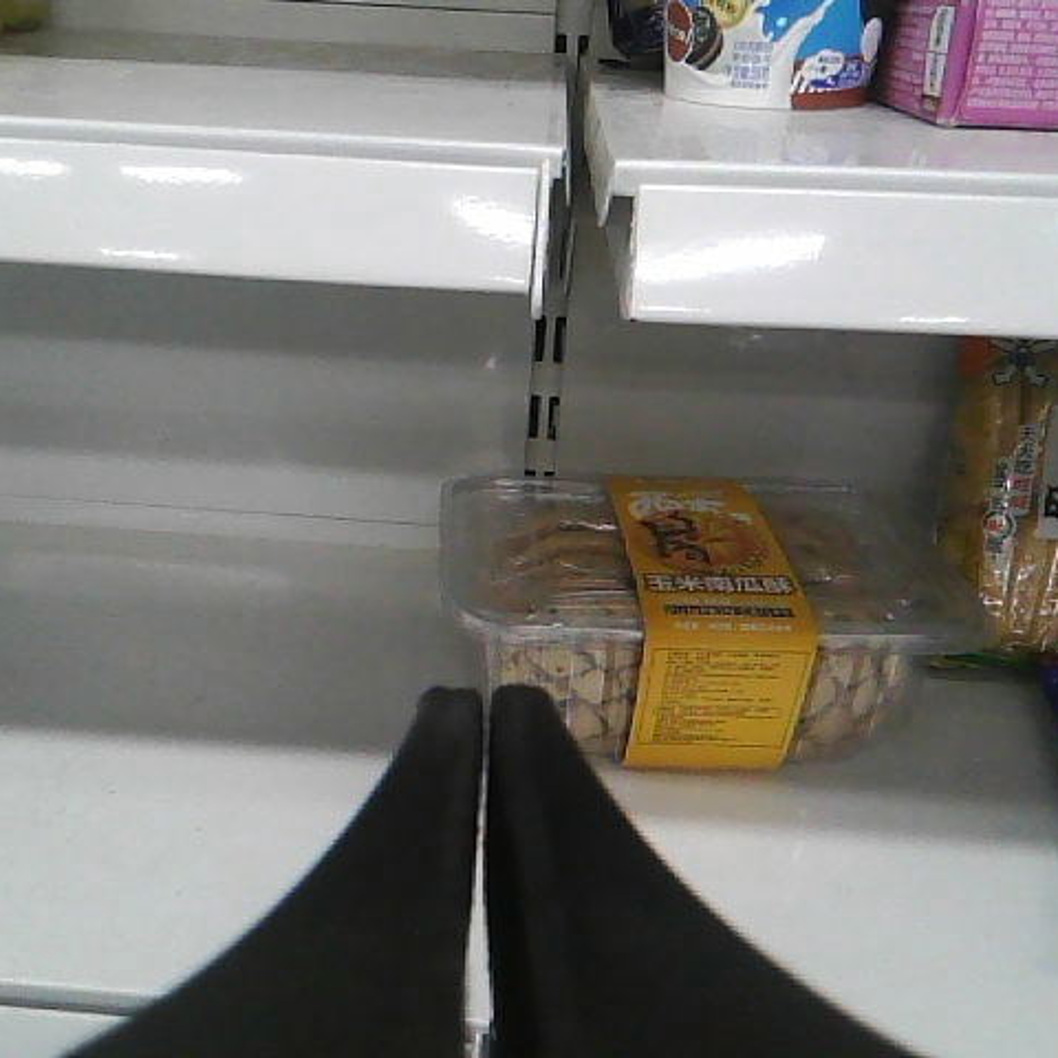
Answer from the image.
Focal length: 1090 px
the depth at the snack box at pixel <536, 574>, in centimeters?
Depth: 49.8 centimeters.
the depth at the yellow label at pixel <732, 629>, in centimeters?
Depth: 45.4 centimeters.
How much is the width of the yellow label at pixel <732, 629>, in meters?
0.073 meters, roughly.
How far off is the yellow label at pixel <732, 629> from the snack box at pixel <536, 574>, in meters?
Somewhere around 0.093 meters.
